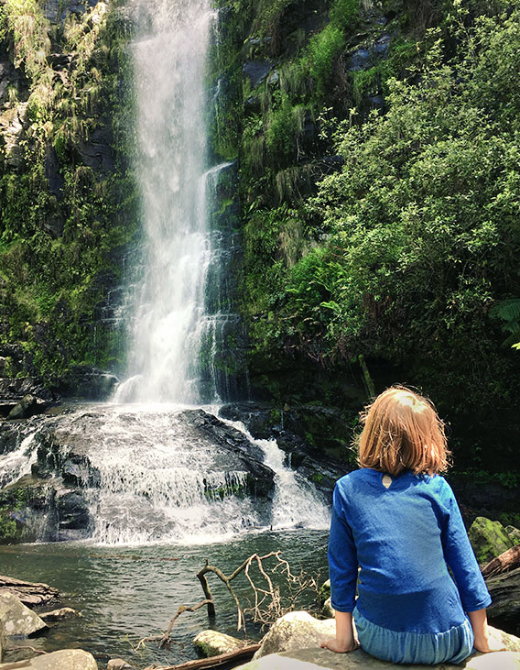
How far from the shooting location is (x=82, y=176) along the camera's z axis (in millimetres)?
20048

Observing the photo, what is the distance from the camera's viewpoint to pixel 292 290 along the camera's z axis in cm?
1309

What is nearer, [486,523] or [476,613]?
[476,613]

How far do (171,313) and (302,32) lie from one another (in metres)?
9.76

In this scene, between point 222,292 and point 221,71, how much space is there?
914 centimetres

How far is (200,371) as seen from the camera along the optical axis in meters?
15.3

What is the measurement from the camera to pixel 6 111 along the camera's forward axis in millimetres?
20315

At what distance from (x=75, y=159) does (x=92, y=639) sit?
717 inches

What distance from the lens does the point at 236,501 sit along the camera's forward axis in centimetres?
1053

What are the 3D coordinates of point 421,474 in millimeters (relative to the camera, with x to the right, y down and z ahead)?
(616, 531, 2060)

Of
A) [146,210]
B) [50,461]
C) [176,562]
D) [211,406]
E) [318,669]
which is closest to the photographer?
[318,669]

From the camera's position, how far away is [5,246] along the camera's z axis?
19.3 meters

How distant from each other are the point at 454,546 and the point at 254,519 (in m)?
8.66

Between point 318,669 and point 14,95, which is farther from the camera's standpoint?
point 14,95

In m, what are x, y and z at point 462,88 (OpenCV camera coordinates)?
(4.07, -4.94, 10.97)

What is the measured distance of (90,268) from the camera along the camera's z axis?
19.1 metres

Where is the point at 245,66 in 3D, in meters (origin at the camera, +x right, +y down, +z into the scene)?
(-0.48, -9.04, 18.42)

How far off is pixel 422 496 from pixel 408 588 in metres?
0.33

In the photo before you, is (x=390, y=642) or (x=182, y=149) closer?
(x=390, y=642)

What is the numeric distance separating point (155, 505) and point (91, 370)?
308 inches

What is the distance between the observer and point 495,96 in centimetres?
968

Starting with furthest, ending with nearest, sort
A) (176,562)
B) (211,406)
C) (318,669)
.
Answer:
(211,406) > (176,562) > (318,669)

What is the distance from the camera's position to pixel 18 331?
58.5ft
